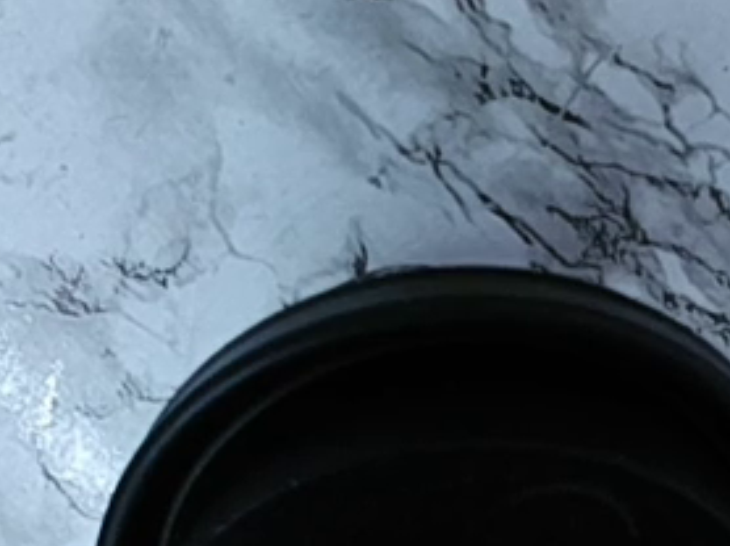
- depth from camera for point 712,255
(Unit: cm) A rough figure will do. Reply in plain English.
- Point 712,255 appears at a camera distance of 21 cm.
- What's the camera's distance to point 74,439 in cm? A rough figure will do. Reply in plain English.
- The distance between the lens and point 74,439 is 22 cm.
- Checking: how far is point 143,261 from my camera right now in cm? A rough figure will do. Reply in plain English.
- The camera is separated from point 143,261 by 21 cm.
- which of point 169,521 and point 282,51 does the camera see from farther away
Reply in plain English.
- Checking point 169,521 against point 282,51, the farther from the camera turns out to be point 282,51.
- Next, the distance between point 282,51 and point 169,521. (Unit: cm) A rough figure will do. Reply in plain English.
- Measured point to point, point 282,51 and point 169,521 are 14 cm apart.
- How far is point 494,240 from where the picture was taken in cm? A rough figure will do. Reply in plain English.
- By my estimate, point 494,240 is 21 cm from the camera.
- Distance, point 32,43 to point 494,240 in cm? A rough figure will do. Reply in plain English.
- The Euclidean distance from point 32,43 to point 494,240 measures 12 cm.
- Measure how far point 143,261 and point 712,255 are from each other. (Unit: cm) A rough figure will do. Reply in plain English.
- From point 143,261 to point 712,255 it is 14 cm.
